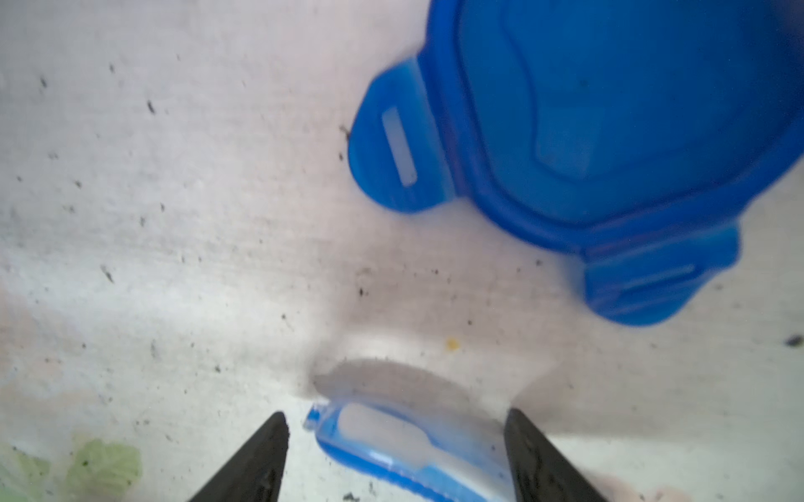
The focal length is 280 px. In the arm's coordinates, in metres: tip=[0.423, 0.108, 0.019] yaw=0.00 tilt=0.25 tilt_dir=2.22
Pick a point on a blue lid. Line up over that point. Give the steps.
Blue lid: at (612, 119)
Spot straight below the gripper: (400, 398)
Offset right in the picture ≈ 0.053 m
Offset up in the picture ≈ 0.088 m
Picture right, in the arm's axes = (cos(yaw), sin(yaw)) = (cos(0.00), sin(0.00)) = (1.000, 0.000)
Picture up, in the arm's axes = (-sin(yaw), cos(yaw)) = (0.000, 1.000)
Move = offset right × picture right + offset up × picture up = 0.053 × (1.000, 0.000) + 0.088 × (0.000, 1.000) = (0.053, 0.088) m
Goal = tip + move = (0.423, 0.108) + (0.053, 0.088) = (0.476, 0.196) m
Distance to move = √(0.053² + 0.088²) = 0.103 m
Lined up before moving (within 0.02 m)? 0.103 ≥ 0.02, so no
